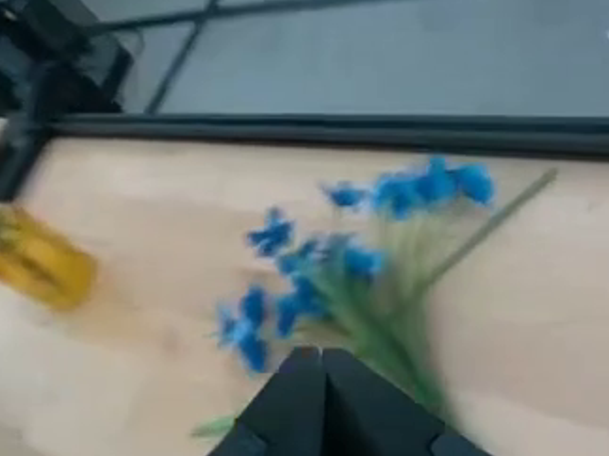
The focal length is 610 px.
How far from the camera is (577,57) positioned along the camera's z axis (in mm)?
1541

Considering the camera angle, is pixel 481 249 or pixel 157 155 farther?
pixel 157 155

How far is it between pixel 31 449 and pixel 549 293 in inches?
16.08

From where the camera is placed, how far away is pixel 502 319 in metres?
0.362

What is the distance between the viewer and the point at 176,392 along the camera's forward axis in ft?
1.440

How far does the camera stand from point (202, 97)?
85.81 inches

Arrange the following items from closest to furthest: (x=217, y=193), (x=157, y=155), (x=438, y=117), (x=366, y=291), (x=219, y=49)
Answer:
(x=366, y=291) → (x=438, y=117) → (x=217, y=193) → (x=157, y=155) → (x=219, y=49)

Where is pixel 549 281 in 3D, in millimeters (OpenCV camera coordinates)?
(142, 32, 362)

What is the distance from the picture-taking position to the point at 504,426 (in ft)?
1.085

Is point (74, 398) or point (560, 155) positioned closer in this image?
point (560, 155)

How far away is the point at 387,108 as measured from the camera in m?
1.736

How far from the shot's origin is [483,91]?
1.620 metres

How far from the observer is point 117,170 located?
0.616 m

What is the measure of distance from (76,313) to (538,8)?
1.555m

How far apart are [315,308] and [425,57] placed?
1.525 meters

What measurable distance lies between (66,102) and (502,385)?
0.589 m

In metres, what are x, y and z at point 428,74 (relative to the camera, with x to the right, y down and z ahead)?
(0.341, -0.423, 1.742)

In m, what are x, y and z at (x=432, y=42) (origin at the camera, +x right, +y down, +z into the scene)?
(0.362, -0.527, 1.799)

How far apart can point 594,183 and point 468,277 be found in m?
0.094

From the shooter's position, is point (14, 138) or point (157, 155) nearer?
point (157, 155)

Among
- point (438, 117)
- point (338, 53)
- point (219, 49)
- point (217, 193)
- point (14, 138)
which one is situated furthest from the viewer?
point (219, 49)

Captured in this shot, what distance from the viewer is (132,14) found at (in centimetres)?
272.0

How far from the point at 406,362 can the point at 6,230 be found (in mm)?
341
